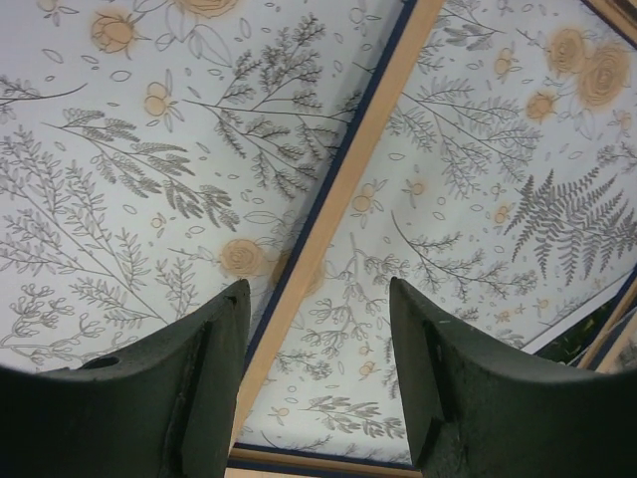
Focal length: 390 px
quick check: the spot at (234, 395) or the spot at (120, 34) closer to cam? -> the spot at (234, 395)
quick check: the spot at (56, 449) or the spot at (179, 405) closer to cam? -> the spot at (56, 449)
quick check: the spot at (16, 133) or the spot at (611, 40) closer to cam? -> the spot at (16, 133)
Please tell me the depth of the spot at (91, 82) as seen from the camera. -> around 20.2 cm
